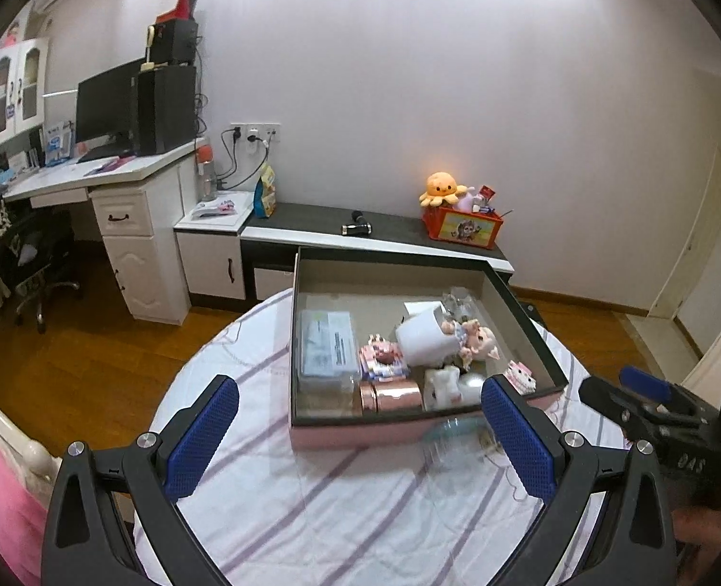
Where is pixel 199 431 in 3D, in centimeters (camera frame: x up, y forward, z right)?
(-4.3, 7.4, -4.9)

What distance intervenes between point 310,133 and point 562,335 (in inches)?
71.78

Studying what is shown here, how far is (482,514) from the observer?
18.9cm

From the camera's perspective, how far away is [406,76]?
1.009 m

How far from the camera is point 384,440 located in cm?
22.9

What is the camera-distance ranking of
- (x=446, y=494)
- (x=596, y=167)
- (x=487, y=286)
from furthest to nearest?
(x=596, y=167) → (x=487, y=286) → (x=446, y=494)

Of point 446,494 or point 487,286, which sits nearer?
point 446,494

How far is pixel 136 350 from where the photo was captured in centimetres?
99.7

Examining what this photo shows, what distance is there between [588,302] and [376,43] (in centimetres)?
227.1

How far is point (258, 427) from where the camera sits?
23.1cm

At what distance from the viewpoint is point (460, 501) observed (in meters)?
0.199

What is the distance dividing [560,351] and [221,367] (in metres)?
0.452

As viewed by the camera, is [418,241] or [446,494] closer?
[446,494]

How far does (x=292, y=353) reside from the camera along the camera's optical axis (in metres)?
0.249

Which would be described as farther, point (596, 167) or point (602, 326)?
point (602, 326)

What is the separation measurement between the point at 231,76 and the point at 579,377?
153.7 centimetres

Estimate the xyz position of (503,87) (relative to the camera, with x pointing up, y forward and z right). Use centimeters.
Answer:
(95.7, 100.5, 66.8)

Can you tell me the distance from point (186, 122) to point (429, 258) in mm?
1219

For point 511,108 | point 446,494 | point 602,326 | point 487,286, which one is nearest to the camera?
point 446,494

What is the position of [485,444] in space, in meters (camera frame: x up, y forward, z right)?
(-0.151, 0.247, 0.125)

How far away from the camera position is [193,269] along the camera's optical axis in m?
1.141

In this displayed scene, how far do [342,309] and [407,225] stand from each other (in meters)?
1.062

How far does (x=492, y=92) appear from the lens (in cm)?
102.9
